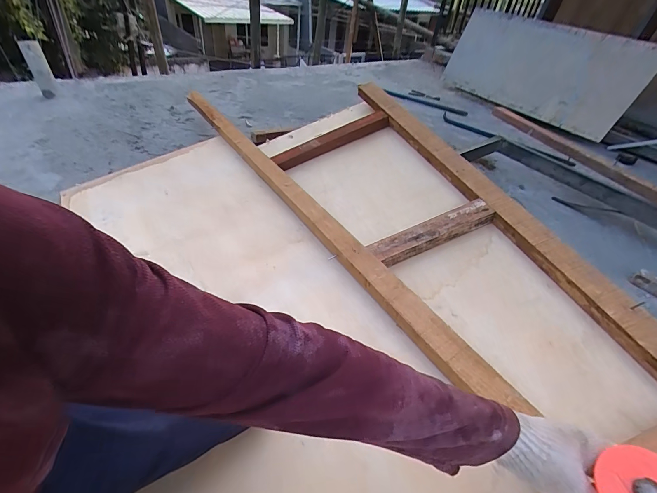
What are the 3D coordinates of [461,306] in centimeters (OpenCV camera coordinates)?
(27.6, 12.5, 68.7)

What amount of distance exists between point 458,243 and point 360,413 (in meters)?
0.602

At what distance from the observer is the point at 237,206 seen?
36.95 inches

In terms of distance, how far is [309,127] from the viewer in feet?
3.986

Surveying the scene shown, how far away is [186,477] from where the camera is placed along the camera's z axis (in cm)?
49.2

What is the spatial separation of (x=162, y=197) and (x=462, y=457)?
40.06 inches

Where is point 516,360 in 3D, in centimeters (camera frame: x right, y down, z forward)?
(34.5, 20.9, 60.6)

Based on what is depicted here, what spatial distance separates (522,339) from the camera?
621 millimetres

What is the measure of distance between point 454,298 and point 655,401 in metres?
0.347

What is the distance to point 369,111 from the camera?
3.792 feet

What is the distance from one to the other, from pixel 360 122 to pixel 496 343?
79.3 centimetres

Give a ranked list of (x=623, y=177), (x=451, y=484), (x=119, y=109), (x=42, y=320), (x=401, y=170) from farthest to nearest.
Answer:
(x=119, y=109)
(x=623, y=177)
(x=401, y=170)
(x=451, y=484)
(x=42, y=320)

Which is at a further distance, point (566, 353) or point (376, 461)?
point (566, 353)

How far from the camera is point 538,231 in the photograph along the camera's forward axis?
718 mm

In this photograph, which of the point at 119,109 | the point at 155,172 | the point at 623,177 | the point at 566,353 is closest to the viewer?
the point at 566,353

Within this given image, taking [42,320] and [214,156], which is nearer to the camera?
[42,320]

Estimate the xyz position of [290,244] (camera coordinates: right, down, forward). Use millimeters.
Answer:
(-92, -5, 794)

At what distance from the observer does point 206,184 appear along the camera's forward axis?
3.439ft

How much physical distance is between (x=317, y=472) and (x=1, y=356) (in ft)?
1.557

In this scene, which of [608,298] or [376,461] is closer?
[376,461]

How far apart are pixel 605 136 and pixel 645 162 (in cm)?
23.7

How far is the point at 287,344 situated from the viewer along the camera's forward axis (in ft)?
0.853

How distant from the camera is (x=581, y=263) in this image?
25.76 inches
